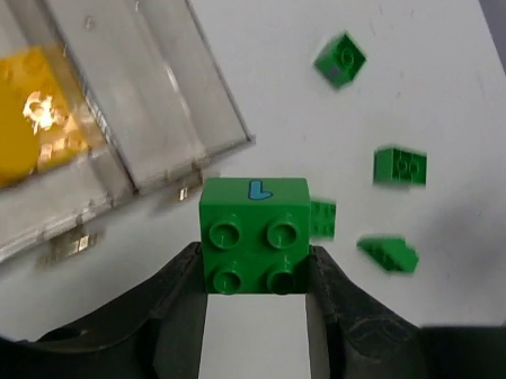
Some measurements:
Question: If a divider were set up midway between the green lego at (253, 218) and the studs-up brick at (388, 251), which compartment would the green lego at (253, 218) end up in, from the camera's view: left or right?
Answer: Left

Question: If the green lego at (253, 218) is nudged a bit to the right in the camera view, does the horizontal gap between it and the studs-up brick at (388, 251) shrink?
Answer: Yes

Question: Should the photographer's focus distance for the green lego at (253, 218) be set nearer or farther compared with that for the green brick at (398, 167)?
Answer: Nearer

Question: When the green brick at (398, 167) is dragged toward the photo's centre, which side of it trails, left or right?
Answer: Right

